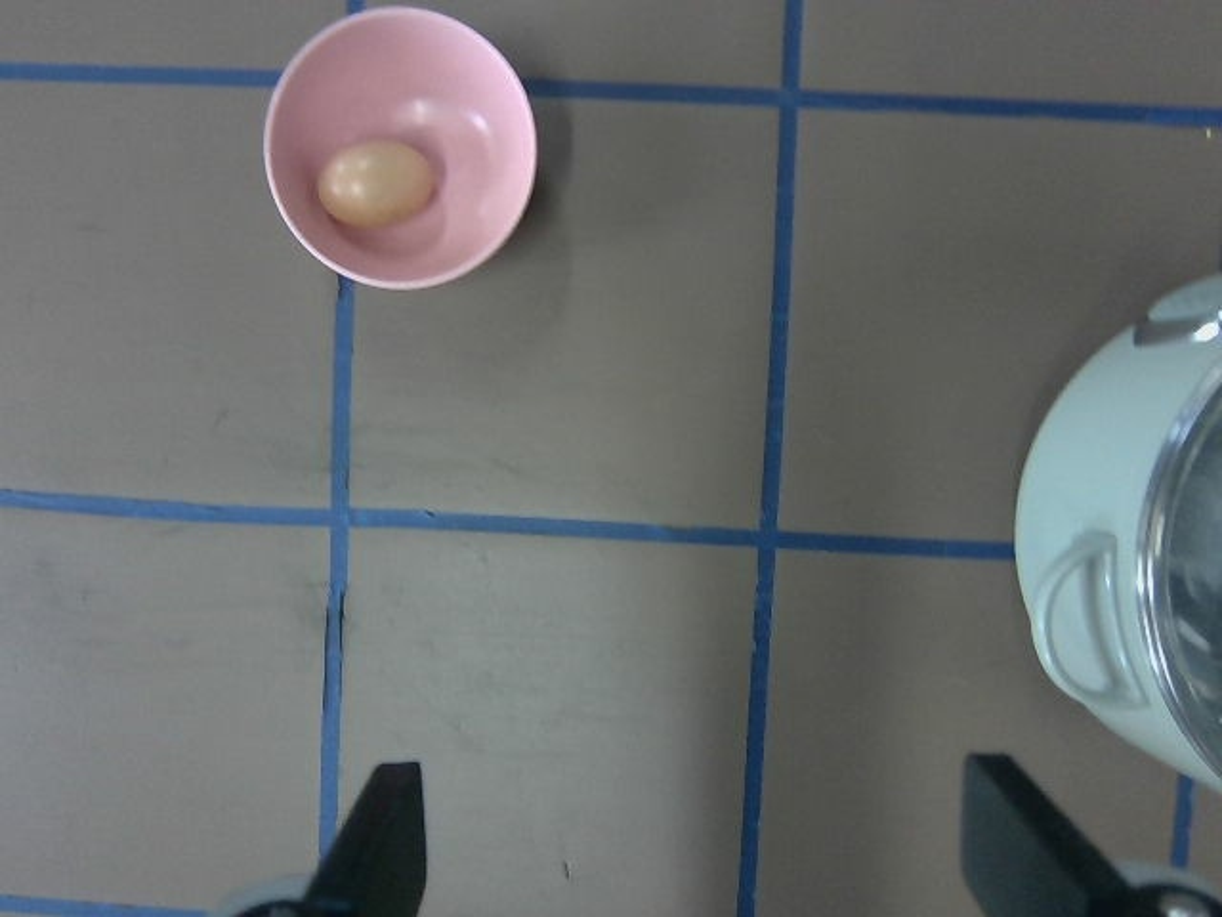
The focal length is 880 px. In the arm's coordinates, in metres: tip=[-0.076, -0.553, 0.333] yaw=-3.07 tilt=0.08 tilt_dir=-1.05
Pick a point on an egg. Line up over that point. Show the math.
Egg: pixel (375, 182)
Spot straight below the gripper: (660, 545)
Gap right in the picture: about -0.147 m
Gap up in the picture: about 0.195 m
Picture right, in the arm's axes = (cos(yaw), sin(yaw)) = (cos(-3.07), sin(-3.07)) = (-0.997, -0.072)
Picture up, in the arm's axes = (-sin(yaw), cos(yaw)) = (0.072, -0.997)
Move = gap right * picture right + gap up * picture up = -0.147 * (-0.997, -0.072) + 0.195 * (0.072, -0.997) = (0.161, -0.184) m
Target = tip + move = (-0.076, -0.553) + (0.161, -0.184) = (0.085, -0.737) m
Distance to move = sqrt(0.161^2 + (-0.184)^2) = 0.244 m
Lined up already (within 0.02 m)? 0.244 >= 0.02, so no
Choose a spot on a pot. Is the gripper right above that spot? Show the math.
Pot: pixel (1117, 526)
Spot straight below the gripper: (660, 545)
Gap right in the picture: about 0.189 m
Gap up in the picture: about 0.023 m
Picture right, in the arm's axes = (cos(yaw), sin(yaw)) = (cos(-3.07), sin(-3.07)) = (-0.997, -0.072)
Picture up, in the arm's axes = (-sin(yaw), cos(yaw)) = (0.072, -0.997)
Move = gap right * picture right + gap up * picture up = 0.189 * (-0.997, -0.072) + 0.023 * (0.072, -0.997) = (-0.187, -0.037) m
Target = tip + move = (-0.076, -0.553) + (-0.187, -0.037) = (-0.263, -0.590) m
Distance to move = sqrt((-0.187)^2 + (-0.037)^2) = 0.191 m
Lined up (within 0.02 m)? 0.191 >= 0.02, so no
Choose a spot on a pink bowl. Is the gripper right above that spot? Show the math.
Pink bowl: pixel (409, 75)
Spot straight below the gripper: (660, 545)
Gap right in the picture: about -0.129 m
Gap up in the picture: about 0.252 m
Picture right, in the arm's axes = (cos(yaw), sin(yaw)) = (cos(-3.07), sin(-3.07)) = (-0.997, -0.072)
Picture up, in the arm's axes = (-sin(yaw), cos(yaw)) = (0.072, -0.997)
Move = gap right * picture right + gap up * picture up = -0.129 * (-0.997, -0.072) + 0.252 * (0.072, -0.997) = (0.147, -0.242) m
Target = tip + move = (-0.076, -0.553) + (0.147, -0.242) = (0.071, -0.795) m
Distance to move = sqrt(0.147^2 + (-0.242)^2) = 0.283 m
Lined up (within 0.02 m)? 0.283 >= 0.02, so no
